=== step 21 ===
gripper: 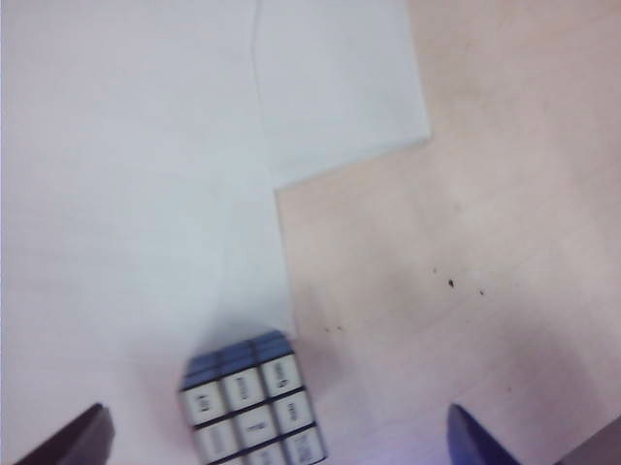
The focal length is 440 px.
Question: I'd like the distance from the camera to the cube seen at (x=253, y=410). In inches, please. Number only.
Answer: 8.3

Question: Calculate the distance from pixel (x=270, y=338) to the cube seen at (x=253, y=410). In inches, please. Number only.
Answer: 2.0

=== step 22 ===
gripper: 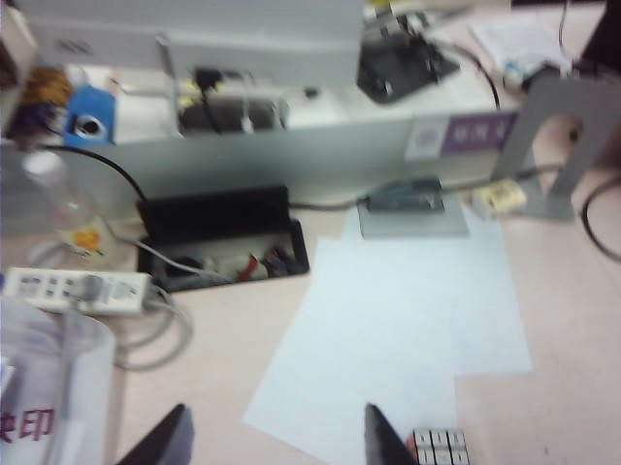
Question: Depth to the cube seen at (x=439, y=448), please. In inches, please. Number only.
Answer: 19.4

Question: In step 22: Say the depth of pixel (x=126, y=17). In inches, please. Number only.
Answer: 26.2

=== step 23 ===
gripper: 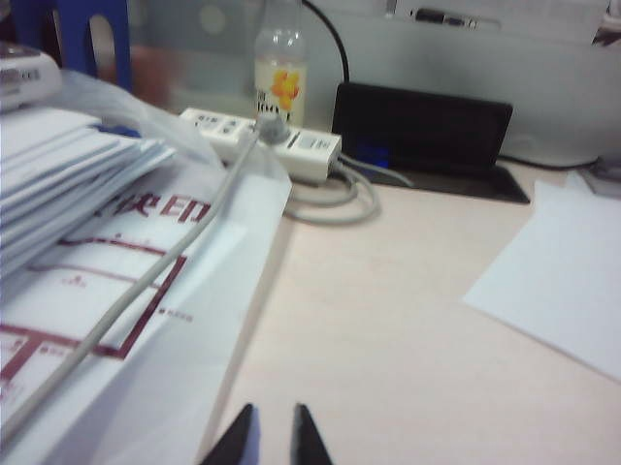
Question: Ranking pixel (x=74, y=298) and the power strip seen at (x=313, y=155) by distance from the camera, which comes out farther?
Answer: power strip seen at (x=313, y=155)

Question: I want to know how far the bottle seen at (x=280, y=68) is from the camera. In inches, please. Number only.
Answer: 20.1

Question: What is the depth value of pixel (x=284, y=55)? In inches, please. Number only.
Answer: 20.0

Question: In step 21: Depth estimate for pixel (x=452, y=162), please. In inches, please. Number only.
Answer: 11.6

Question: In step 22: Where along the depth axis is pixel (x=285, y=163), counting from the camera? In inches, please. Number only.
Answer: 27.6

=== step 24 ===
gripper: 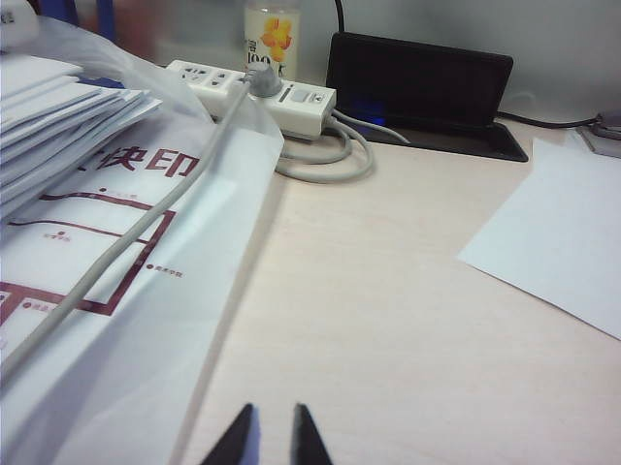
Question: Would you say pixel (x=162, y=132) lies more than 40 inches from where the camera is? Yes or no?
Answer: no

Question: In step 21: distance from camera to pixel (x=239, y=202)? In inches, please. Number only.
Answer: 10.3

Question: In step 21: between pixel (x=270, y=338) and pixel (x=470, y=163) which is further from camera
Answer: pixel (x=470, y=163)

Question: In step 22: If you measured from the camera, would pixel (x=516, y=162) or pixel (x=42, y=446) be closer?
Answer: pixel (x=42, y=446)

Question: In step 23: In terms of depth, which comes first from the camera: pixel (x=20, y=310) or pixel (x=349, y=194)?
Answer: pixel (x=20, y=310)

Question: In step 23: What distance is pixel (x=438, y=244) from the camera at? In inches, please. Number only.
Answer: 16.7

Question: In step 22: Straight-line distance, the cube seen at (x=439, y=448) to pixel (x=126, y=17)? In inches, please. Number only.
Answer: 28.6

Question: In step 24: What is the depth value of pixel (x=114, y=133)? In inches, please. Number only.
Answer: 13.9

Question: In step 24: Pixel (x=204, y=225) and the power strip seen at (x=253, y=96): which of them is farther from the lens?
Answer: power strip seen at (x=253, y=96)

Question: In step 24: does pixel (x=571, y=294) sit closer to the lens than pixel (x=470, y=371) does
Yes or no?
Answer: no

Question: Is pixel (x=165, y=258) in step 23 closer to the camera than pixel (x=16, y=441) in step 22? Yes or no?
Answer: yes

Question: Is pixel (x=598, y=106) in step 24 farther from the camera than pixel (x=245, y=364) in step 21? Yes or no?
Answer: yes

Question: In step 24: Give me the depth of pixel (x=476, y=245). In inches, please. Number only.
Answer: 14.4

